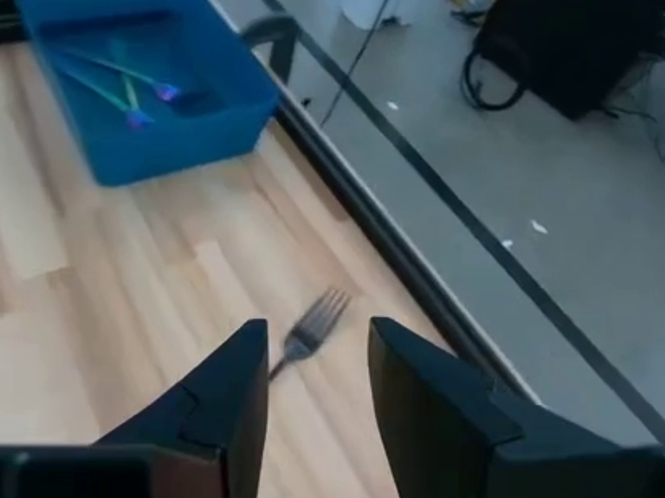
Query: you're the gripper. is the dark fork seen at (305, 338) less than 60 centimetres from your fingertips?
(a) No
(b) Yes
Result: (b)
